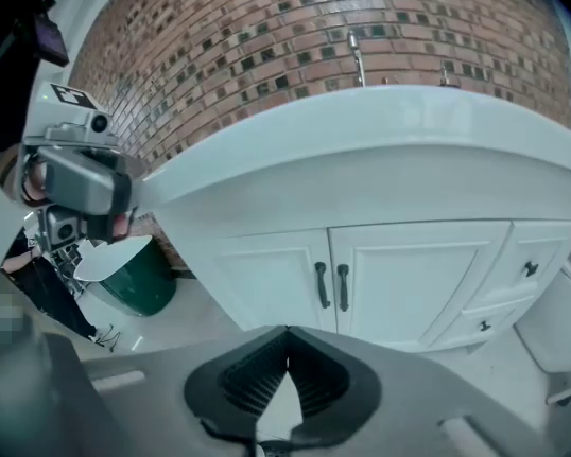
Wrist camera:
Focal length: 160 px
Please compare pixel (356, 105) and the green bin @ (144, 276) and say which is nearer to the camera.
pixel (356, 105)
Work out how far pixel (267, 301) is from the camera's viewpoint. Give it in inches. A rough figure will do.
14 inches
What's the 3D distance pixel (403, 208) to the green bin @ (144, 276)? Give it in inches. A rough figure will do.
57 inches
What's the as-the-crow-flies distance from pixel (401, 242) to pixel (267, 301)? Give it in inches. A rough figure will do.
12 inches
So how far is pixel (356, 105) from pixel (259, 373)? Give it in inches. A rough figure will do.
7 inches
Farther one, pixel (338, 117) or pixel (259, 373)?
pixel (338, 117)
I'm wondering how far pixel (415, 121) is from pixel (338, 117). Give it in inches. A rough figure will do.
2 inches
